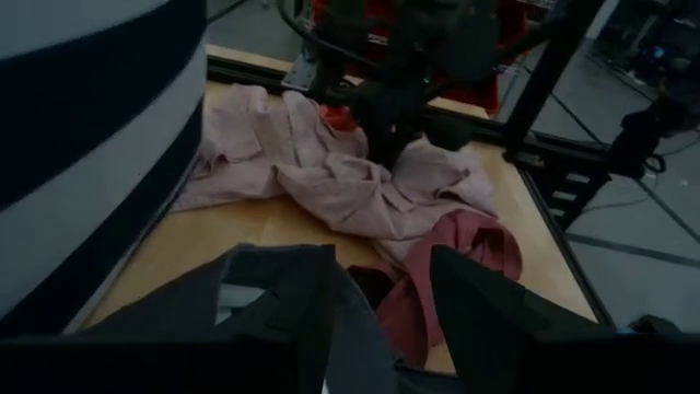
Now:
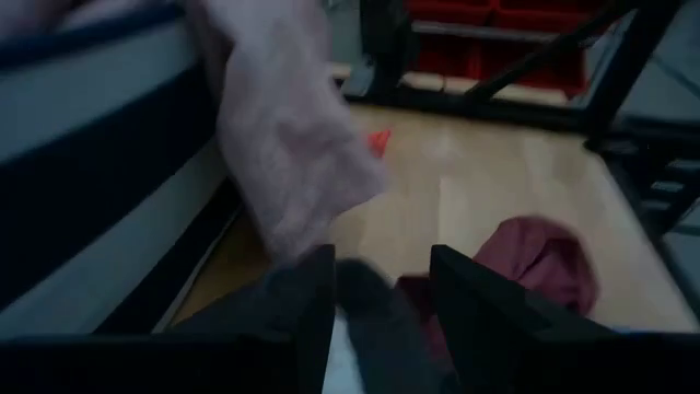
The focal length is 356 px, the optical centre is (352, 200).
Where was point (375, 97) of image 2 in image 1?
[318, 94]
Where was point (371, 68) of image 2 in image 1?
[313, 66]
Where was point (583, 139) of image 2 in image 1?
[502, 150]
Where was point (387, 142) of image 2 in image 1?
hidden
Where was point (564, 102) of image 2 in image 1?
[486, 117]
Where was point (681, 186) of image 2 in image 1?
[574, 196]
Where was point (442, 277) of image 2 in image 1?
on the gripper
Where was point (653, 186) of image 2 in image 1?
[554, 195]
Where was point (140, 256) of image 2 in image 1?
[62, 236]
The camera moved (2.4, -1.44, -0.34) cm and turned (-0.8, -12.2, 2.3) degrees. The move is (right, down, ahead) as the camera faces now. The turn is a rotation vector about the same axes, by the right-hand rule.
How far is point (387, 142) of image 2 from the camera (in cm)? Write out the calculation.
Same point in image 1: hidden, so can't triangulate
Depth ≈ 56.5 cm
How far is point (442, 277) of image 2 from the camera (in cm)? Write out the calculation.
Same point in image 1: it moves with the camera, so can't triangulate
Depth ≈ 9.4 cm
